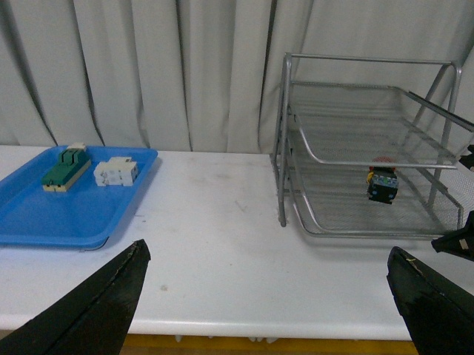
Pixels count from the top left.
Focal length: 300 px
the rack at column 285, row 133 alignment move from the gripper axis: Right 8 centimetres; down 12 centimetres
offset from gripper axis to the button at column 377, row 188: Right 19 centimetres; down 15 centimetres
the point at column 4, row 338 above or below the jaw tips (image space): Below
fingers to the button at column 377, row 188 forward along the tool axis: 28 centimetres
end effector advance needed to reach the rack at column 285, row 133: 41 centimetres
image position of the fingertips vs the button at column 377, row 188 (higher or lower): Lower
